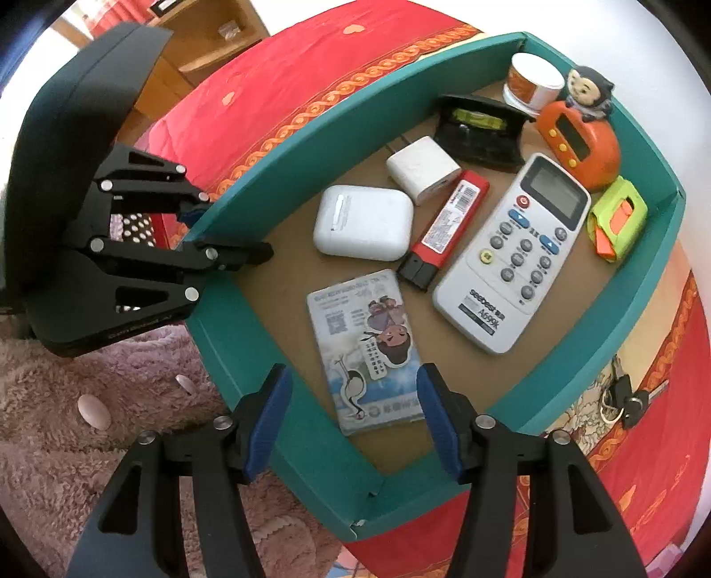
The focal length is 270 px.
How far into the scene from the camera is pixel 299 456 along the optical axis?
0.12 meters

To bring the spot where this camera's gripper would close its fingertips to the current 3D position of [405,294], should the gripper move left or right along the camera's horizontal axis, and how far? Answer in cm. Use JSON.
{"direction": "right", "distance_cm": 3.0}

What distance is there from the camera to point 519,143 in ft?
0.51

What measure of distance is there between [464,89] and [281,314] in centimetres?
23.9

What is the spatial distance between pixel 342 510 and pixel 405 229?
0.540ft

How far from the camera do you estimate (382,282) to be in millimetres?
165

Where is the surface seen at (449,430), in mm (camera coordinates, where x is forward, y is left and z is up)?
(72, -28, -40)

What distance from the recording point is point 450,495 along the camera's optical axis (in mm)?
99

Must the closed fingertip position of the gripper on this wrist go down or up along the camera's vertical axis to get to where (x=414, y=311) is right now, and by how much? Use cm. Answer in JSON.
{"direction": "up", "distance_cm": 2.8}

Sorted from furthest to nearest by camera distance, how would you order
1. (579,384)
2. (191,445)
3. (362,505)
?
(362,505) → (579,384) → (191,445)

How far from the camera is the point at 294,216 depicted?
0.20m

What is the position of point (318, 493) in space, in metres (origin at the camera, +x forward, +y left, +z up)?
(0.113, 0.019, -0.100)

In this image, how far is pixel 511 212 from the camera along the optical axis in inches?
5.72

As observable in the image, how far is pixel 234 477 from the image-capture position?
57 millimetres

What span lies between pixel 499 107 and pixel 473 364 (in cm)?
18.2

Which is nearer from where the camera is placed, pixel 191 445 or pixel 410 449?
pixel 191 445

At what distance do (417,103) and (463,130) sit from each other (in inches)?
1.55

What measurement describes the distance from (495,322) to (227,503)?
0.495ft

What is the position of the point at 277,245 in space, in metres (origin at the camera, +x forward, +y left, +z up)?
(0.195, 0.058, 0.039)

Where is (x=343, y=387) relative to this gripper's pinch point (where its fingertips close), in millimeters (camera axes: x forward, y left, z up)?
(32, 8, -18)

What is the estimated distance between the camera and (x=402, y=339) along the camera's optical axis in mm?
158

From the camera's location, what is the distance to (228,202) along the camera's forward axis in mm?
147

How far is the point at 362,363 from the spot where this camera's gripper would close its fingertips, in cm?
3.2

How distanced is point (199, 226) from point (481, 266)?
0.17 metres

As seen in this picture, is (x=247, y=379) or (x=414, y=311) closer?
(x=247, y=379)

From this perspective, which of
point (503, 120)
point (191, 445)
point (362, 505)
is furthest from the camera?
point (503, 120)

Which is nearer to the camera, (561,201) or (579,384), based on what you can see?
(579,384)
